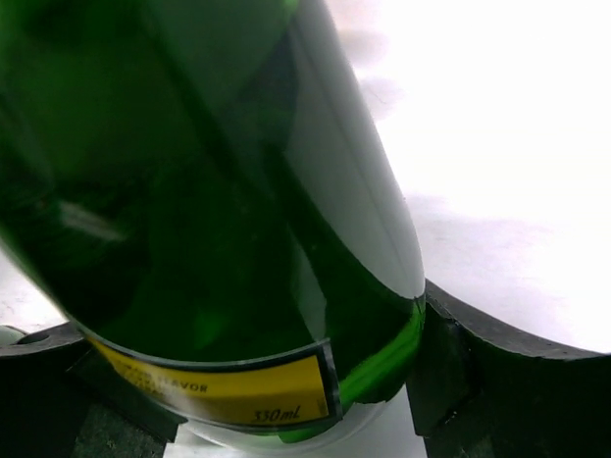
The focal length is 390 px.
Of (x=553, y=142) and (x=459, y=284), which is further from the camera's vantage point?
(x=553, y=142)

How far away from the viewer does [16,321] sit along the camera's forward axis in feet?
0.567

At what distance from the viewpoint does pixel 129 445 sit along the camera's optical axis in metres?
0.090

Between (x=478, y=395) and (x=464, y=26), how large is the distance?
8.78 inches

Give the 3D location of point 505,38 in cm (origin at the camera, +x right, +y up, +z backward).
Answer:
(11.5, 11.0, -21.7)

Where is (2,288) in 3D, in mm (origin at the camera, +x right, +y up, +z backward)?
(-140, -28, -179)

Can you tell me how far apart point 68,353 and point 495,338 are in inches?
3.13

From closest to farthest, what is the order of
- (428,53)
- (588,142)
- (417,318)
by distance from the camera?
(417,318) → (588,142) → (428,53)

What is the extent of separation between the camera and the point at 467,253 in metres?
0.170

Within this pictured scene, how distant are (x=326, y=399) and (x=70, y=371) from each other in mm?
48

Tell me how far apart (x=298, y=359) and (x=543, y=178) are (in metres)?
0.167

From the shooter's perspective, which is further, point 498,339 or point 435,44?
point 435,44

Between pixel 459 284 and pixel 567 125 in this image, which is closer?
pixel 459 284

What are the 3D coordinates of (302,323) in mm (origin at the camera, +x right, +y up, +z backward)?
(-1, -17, -71)

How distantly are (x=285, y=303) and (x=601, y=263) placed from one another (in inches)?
6.44

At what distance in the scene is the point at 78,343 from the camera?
0.246 ft

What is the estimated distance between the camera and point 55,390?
0.064 meters

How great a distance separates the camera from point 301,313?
7.1 cm

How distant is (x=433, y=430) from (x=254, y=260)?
67mm

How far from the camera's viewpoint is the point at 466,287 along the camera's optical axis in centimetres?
16.5

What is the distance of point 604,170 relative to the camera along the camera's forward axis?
18.2 cm

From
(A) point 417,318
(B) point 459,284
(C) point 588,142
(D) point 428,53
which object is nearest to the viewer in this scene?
(A) point 417,318

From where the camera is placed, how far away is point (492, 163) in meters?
0.187
